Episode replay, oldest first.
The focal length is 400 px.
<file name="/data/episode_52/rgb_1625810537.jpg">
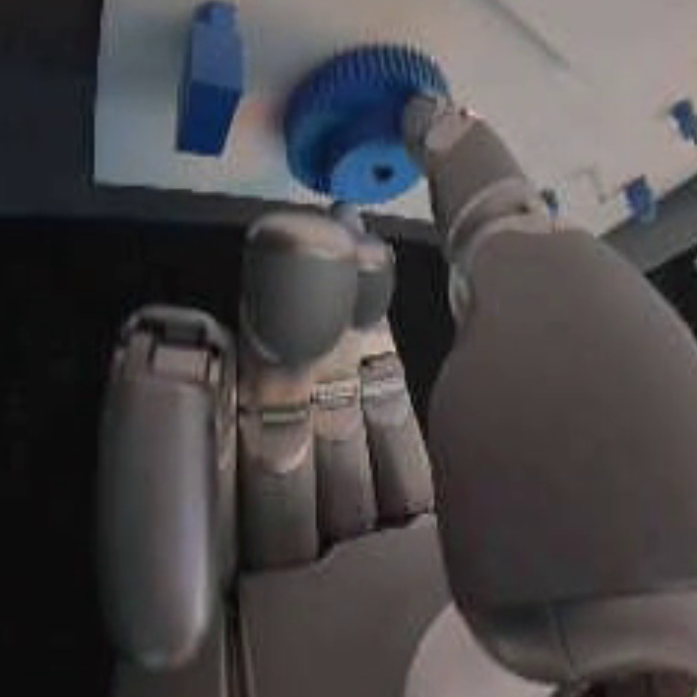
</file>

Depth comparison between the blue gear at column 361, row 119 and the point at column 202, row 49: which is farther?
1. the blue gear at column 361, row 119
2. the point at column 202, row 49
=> 1
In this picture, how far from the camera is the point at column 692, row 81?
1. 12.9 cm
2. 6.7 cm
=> 1
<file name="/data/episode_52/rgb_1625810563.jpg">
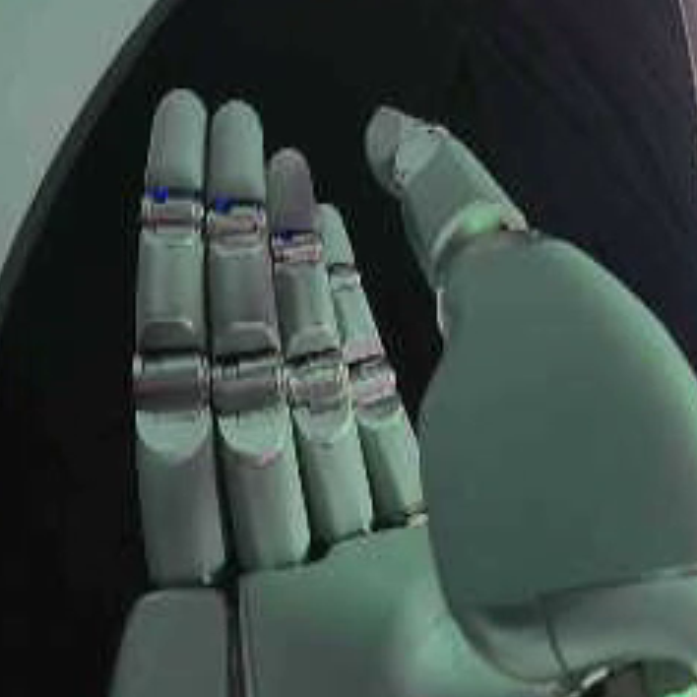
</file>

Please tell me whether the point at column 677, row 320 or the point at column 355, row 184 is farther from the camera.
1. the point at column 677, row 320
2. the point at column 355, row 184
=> 1
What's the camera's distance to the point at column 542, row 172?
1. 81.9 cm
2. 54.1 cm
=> 1
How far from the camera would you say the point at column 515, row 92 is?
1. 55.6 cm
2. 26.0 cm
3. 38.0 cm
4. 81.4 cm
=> 4
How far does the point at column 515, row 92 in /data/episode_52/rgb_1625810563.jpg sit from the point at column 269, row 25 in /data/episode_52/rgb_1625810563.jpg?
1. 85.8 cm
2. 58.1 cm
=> 2
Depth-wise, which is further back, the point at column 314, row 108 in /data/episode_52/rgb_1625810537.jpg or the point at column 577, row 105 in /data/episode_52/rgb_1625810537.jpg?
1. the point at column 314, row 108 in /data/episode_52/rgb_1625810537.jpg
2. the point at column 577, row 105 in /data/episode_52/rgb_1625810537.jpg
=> 2
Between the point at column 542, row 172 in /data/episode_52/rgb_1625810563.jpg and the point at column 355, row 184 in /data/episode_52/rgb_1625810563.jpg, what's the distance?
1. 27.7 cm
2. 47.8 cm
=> 2
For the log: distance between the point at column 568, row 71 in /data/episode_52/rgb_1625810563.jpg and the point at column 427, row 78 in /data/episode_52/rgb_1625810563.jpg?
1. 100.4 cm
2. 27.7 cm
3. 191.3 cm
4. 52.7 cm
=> 4
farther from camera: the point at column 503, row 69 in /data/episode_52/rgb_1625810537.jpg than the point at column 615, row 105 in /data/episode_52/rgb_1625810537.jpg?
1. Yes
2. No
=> 2
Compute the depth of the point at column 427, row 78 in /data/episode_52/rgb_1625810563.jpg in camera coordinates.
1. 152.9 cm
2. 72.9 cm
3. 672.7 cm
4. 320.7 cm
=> 2
